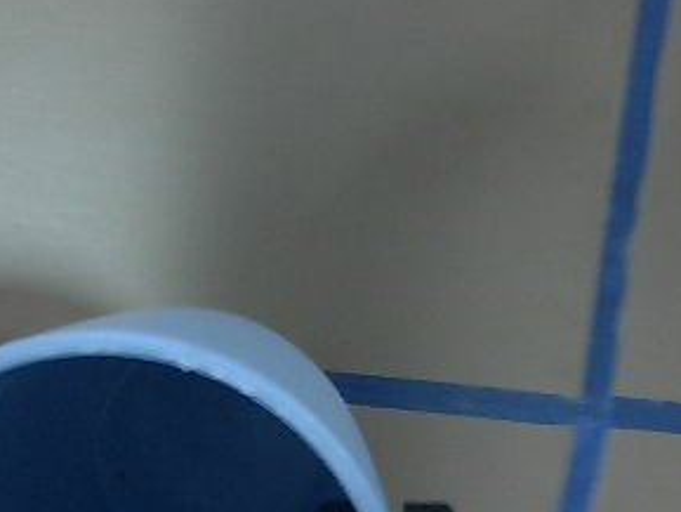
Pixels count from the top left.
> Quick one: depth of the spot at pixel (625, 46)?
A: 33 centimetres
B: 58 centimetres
A
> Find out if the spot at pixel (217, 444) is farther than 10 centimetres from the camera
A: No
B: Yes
B
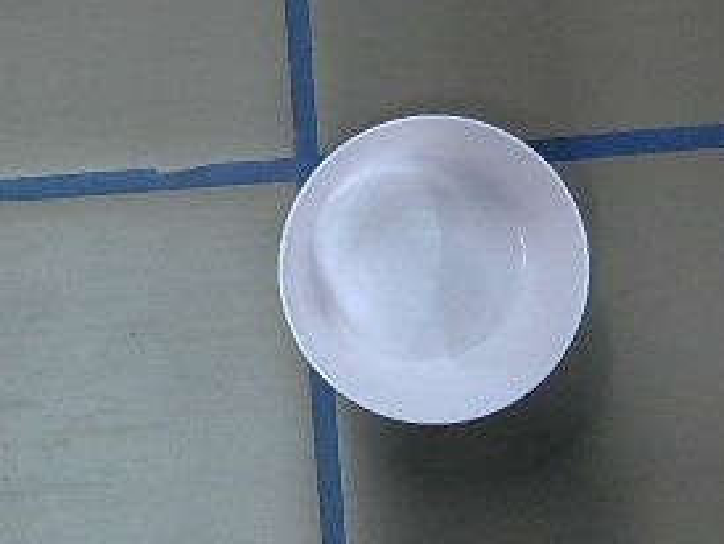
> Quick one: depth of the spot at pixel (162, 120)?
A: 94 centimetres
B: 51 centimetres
B
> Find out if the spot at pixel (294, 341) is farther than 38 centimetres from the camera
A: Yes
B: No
A
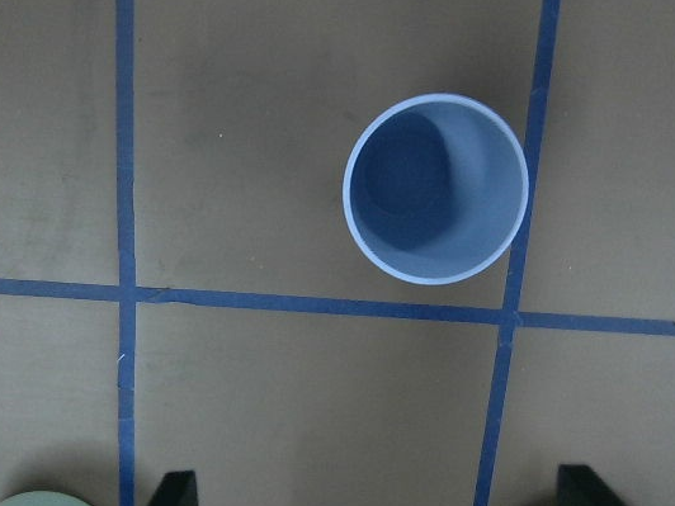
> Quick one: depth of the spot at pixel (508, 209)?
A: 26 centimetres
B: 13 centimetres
A
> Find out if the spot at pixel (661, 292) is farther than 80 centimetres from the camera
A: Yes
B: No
B
